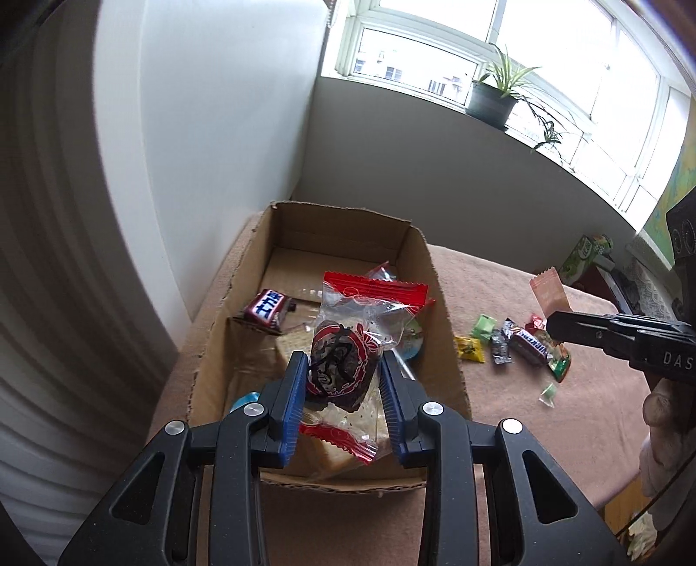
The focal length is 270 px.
measured depth of point column 223, row 347 - 0.173m
measured depth of the open cardboard box seen at column 439, row 305 - 0.215m
measured depth of the dark round snack seen at column 344, row 370 - 0.115m
